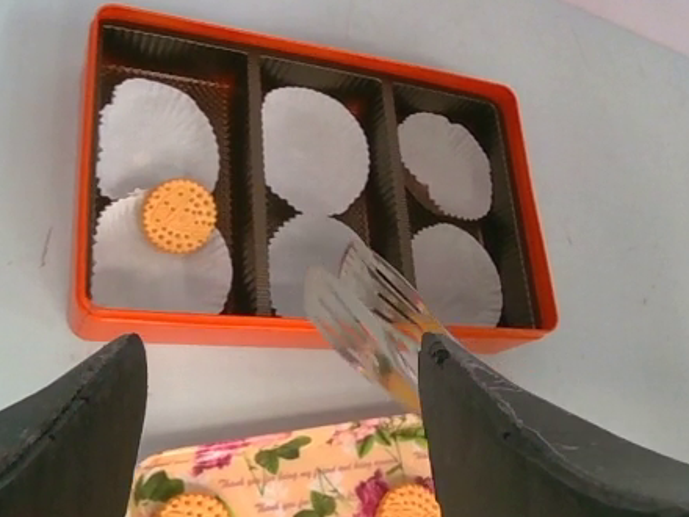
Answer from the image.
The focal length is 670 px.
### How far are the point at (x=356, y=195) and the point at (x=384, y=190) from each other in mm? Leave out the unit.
21

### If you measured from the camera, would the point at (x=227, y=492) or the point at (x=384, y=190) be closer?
point at (x=227, y=492)

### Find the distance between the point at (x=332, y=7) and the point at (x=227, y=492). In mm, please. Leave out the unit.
392

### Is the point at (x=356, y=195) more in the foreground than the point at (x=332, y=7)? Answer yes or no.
Yes

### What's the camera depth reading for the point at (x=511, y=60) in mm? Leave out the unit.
638

